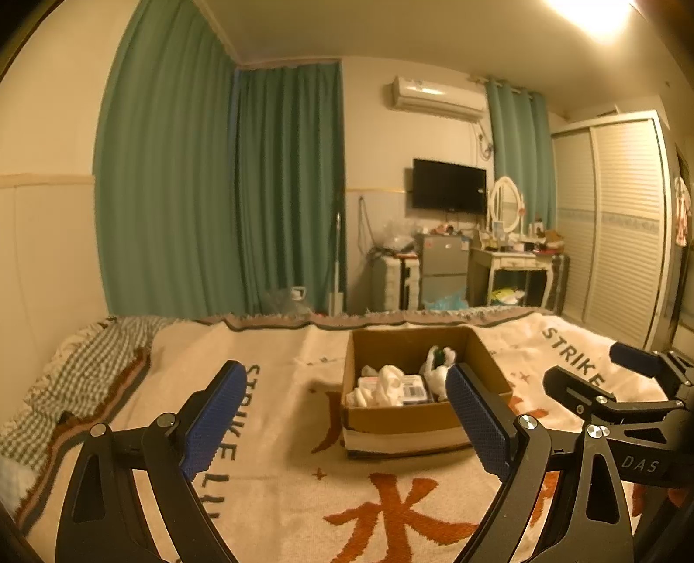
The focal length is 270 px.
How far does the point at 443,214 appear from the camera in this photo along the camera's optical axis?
220.9cm

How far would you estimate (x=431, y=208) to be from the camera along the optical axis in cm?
217.7

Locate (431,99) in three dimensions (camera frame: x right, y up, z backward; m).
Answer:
(0.723, 1.557, -1.832)

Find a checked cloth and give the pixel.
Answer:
(80,364)

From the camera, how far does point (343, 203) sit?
86.35 inches

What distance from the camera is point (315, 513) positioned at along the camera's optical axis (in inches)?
8.95

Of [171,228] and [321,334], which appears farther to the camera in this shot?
[171,228]

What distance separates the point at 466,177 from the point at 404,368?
7.151 ft

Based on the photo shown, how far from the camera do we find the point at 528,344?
1.737 feet

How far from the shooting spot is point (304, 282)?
2.32m

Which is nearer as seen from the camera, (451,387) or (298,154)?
(451,387)

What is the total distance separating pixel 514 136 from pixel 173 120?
2789 millimetres

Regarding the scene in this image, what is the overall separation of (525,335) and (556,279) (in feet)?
6.82

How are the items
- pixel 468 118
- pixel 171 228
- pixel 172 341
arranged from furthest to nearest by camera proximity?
pixel 468 118 > pixel 171 228 > pixel 172 341

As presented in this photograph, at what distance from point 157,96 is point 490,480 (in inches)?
65.24

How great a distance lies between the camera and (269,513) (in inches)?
8.79

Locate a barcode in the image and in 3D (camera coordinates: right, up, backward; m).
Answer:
(412, 389), at (0.097, -0.159, -0.368)

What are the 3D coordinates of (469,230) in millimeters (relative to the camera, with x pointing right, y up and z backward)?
(1111, 467, -2248)

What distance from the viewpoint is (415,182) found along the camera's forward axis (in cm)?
210.6

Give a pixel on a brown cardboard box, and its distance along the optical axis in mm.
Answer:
(407, 419), 274 mm
